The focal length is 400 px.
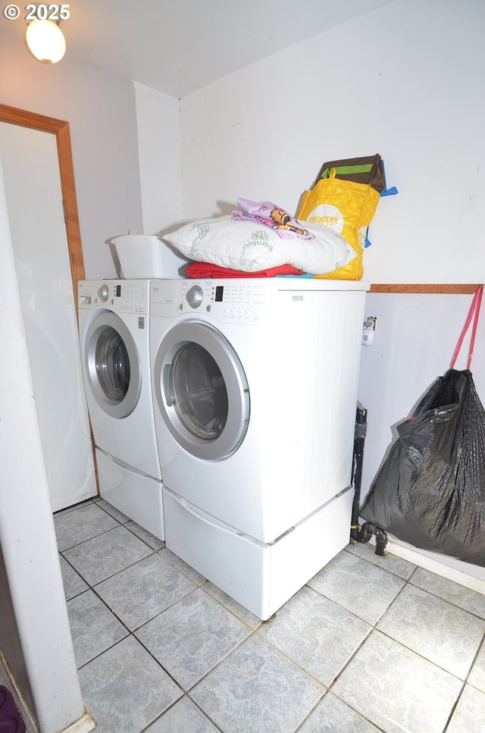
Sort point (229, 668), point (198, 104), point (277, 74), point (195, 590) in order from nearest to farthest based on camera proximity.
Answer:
1. point (229, 668)
2. point (195, 590)
3. point (277, 74)
4. point (198, 104)

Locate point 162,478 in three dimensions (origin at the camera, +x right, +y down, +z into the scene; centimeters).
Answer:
(-35, 48, 172)

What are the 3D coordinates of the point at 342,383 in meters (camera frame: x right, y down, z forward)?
(0.39, 0.07, 1.53)

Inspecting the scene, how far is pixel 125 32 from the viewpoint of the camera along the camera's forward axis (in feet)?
5.61

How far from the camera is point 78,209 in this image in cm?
203

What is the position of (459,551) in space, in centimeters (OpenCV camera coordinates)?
(75, 64, 137)

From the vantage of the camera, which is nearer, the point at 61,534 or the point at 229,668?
the point at 229,668

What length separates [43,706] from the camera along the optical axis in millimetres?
991

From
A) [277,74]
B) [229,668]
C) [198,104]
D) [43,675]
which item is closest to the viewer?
[43,675]

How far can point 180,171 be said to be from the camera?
7.97ft

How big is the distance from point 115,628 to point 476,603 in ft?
4.38

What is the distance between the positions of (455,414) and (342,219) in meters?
0.83

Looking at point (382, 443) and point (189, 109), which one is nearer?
point (382, 443)

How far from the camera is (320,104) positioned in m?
1.72

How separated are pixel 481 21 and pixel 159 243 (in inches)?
52.2

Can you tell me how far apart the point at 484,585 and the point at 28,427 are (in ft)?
5.61

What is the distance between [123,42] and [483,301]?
189 centimetres

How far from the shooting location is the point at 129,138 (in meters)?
2.20

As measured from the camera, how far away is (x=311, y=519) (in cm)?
152

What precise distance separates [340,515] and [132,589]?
2.95 ft

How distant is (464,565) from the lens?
1.57 metres

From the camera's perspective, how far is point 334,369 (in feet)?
4.78
